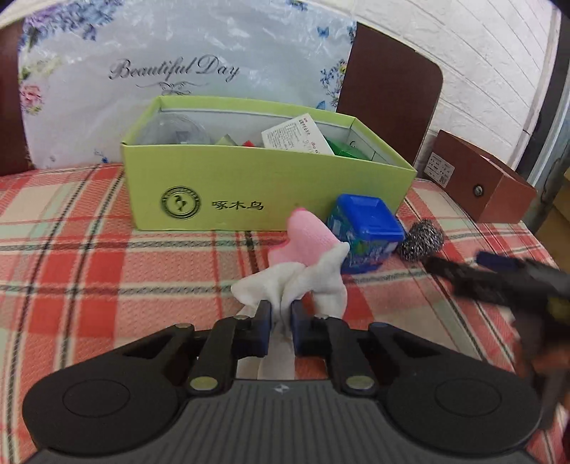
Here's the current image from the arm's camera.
[request] What's the camera depth reading for the point at (x=141, y=228) (centimetres)? No need to be exact.
[reply] 22 centimeters
[request] How do the point at (x=259, y=285) and the point at (x=226, y=348) compare, which is closer to the camera?
[reply] the point at (x=226, y=348)
[request] Is the distance from the camera to the point at (x=404, y=451) greater than the distance to the point at (x=459, y=167)?
[reply] no
[request] Estimate the distance between the camera and the point at (x=285, y=112). In centimetres, please. No need to be exact.
[reply] 33 centimeters
[request] Quick one: depth of the point at (x=300, y=230) (centimetres)? No need to be exact.
[reply] 20 centimeters
